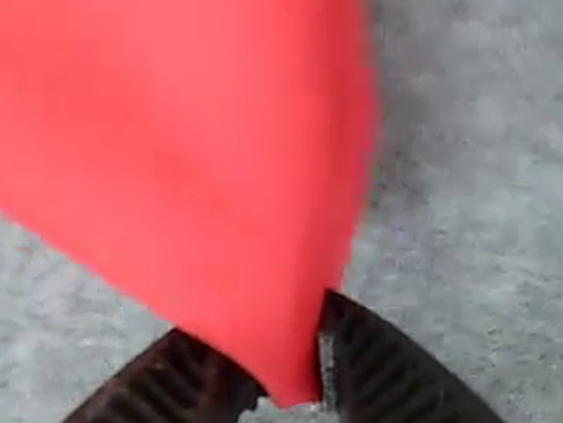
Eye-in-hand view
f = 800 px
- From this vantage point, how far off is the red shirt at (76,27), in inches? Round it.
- Close to 6 in.
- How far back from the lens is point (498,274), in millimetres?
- Roughly 202 mm from the viewpoint.
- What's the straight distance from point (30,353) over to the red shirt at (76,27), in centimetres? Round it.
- I'd say 10 cm.
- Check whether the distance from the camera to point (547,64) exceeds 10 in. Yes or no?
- No.
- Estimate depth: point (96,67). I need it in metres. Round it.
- Roughly 0.16 m from the viewpoint.
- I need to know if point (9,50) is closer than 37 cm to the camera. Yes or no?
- Yes.
